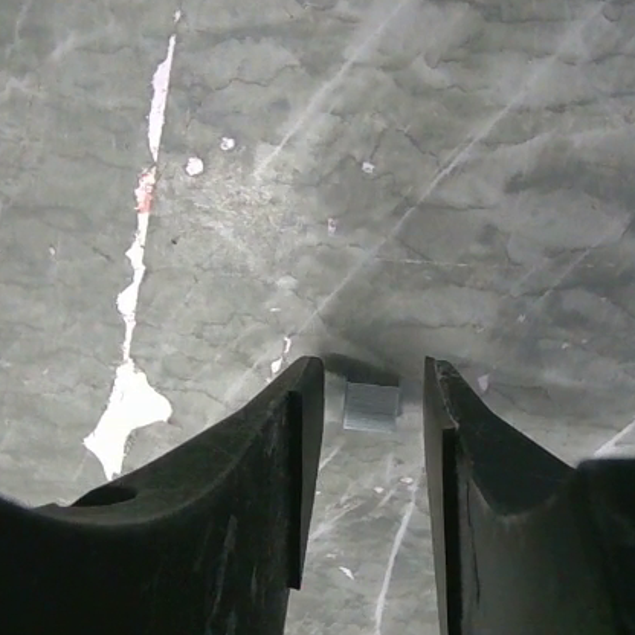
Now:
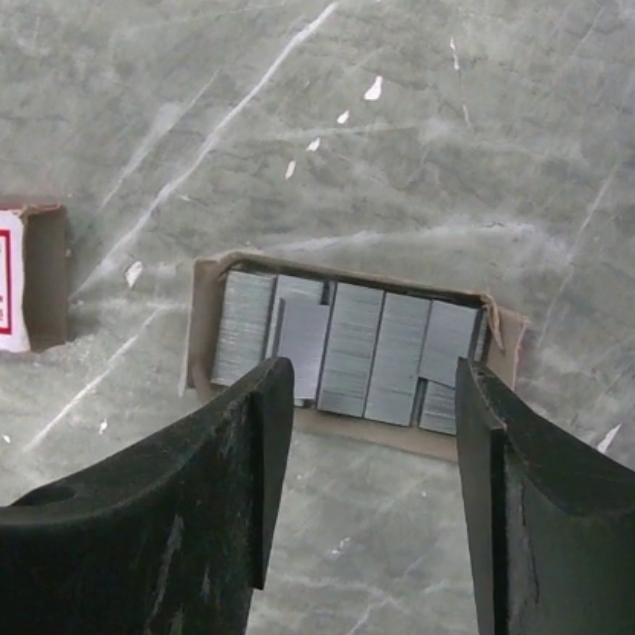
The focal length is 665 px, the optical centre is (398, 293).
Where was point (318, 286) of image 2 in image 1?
out of view
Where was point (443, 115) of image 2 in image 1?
out of view
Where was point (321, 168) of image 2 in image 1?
out of view
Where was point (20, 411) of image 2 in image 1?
out of view
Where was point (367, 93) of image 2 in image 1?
out of view
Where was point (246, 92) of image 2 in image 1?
out of view
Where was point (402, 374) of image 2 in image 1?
out of view
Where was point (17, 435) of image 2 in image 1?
out of view
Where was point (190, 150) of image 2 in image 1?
out of view
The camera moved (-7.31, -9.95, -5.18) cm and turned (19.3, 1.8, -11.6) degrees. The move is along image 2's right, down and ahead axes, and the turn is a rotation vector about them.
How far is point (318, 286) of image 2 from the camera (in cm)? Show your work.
Match in image 1: out of view, so can't triangulate
Depth ≈ 17.2 cm
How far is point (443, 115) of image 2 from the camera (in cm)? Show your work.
Match in image 1: out of view, so can't triangulate
Depth ≈ 17.3 cm
